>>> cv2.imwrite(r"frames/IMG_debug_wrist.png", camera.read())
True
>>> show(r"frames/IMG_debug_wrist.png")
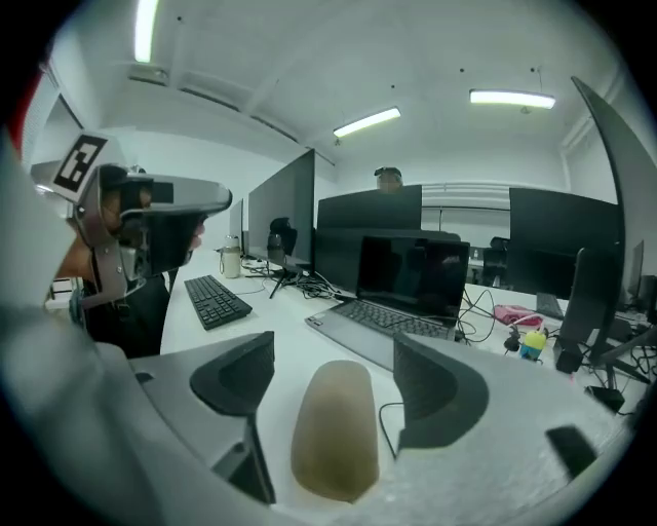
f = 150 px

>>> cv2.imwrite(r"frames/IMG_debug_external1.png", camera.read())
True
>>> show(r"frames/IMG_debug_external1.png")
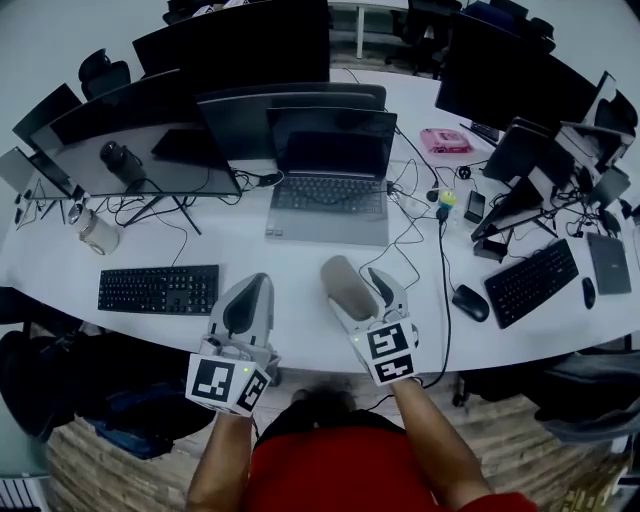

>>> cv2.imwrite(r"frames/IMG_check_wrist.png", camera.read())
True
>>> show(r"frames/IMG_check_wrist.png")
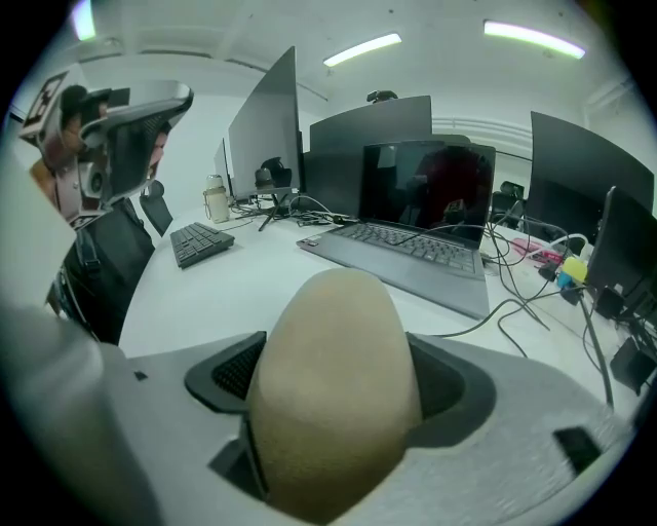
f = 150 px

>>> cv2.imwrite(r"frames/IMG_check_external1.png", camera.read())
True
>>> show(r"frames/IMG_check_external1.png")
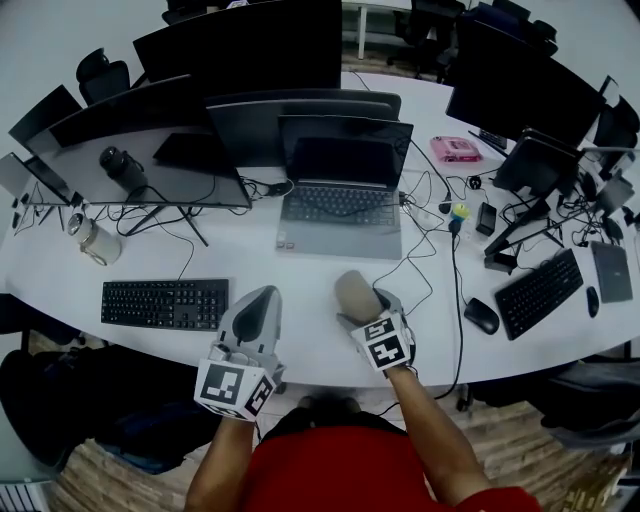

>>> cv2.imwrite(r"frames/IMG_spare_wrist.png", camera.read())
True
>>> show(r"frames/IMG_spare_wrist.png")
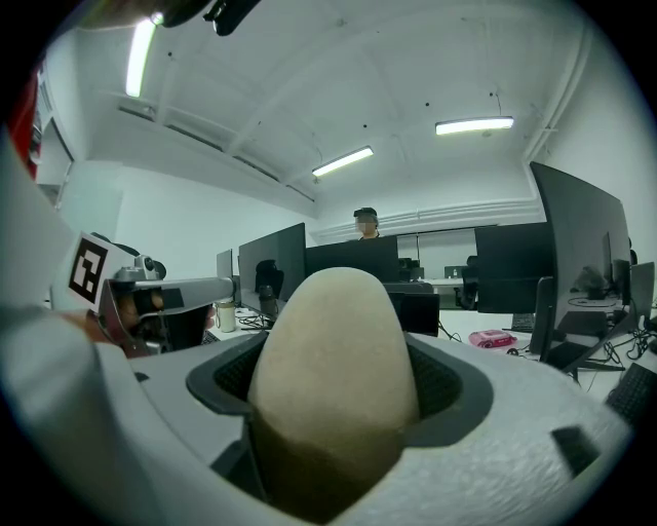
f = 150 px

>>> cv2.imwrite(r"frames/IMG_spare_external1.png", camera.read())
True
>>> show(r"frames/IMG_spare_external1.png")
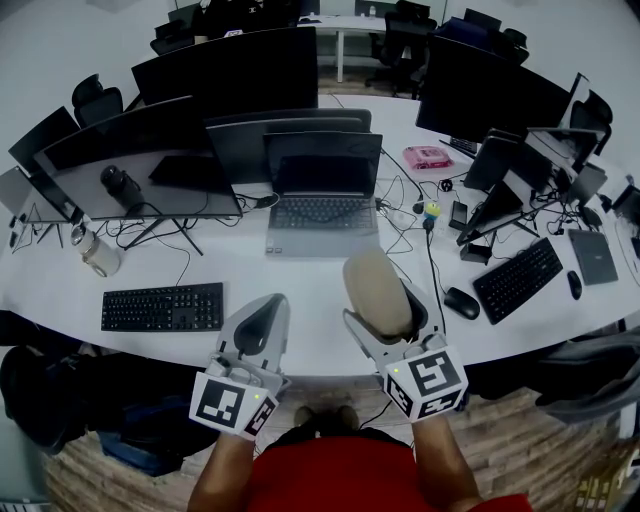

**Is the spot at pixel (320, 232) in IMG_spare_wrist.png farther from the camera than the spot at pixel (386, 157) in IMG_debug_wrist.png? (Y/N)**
Y

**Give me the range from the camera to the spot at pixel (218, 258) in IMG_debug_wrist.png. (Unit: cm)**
112.1 centimeters

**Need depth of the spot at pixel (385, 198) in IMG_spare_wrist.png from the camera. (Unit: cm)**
331.6 centimeters

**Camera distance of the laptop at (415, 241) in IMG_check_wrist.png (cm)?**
29.1 centimeters

